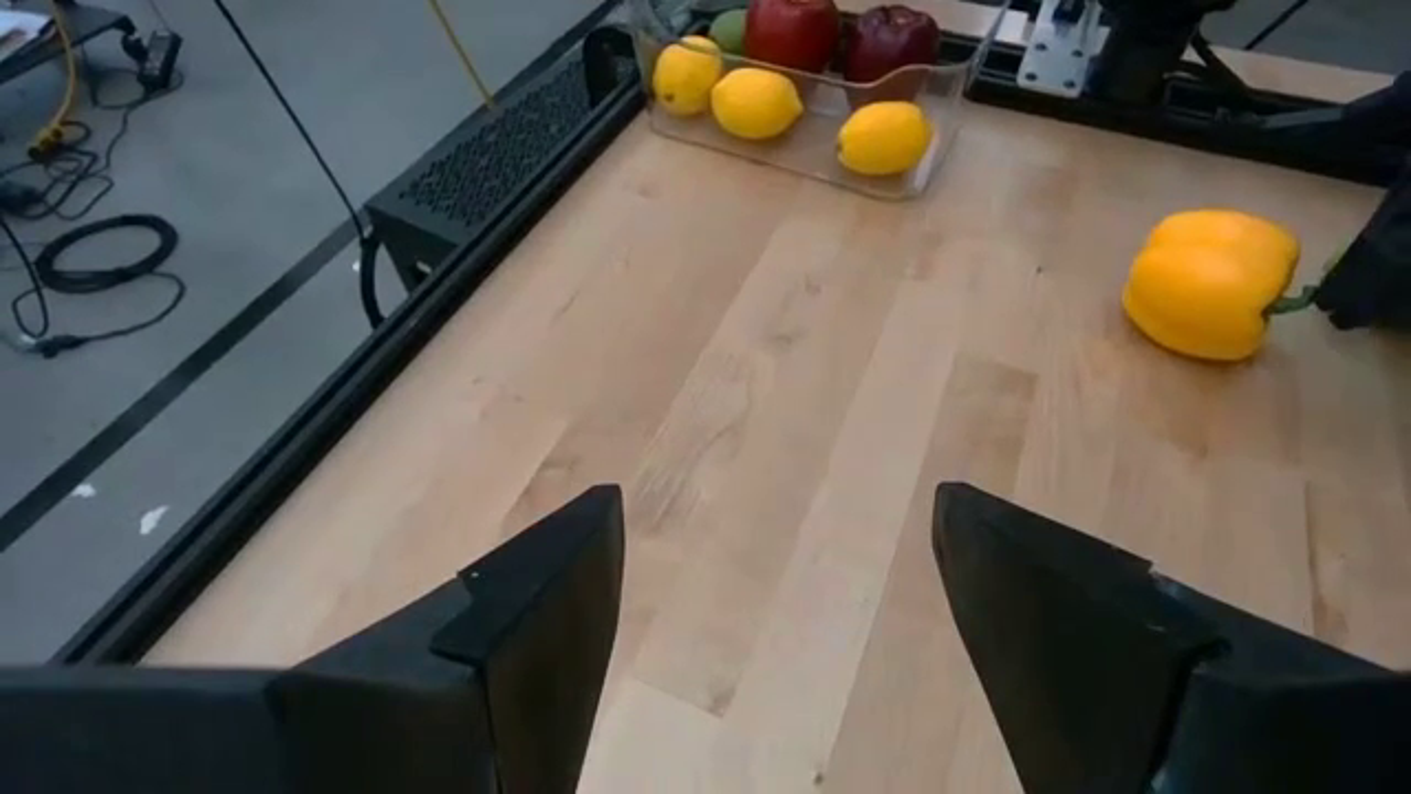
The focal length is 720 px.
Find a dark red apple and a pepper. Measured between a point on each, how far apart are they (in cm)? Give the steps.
Dark red apple: pixel (894, 36), depth ≈ 51.9 cm
Pepper: pixel (1218, 261), depth ≈ 38.6 cm
Difference across the image ≈ 23.9 cm
Depth difference = 51.9 - 38.6 = 13.3 cm
Distance = √(difference across the image² + depth difference²) = √(23.9² + 13.3²) = 27.4 cm
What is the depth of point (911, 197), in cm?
52.4
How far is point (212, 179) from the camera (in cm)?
197.6
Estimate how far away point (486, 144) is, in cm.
105.0
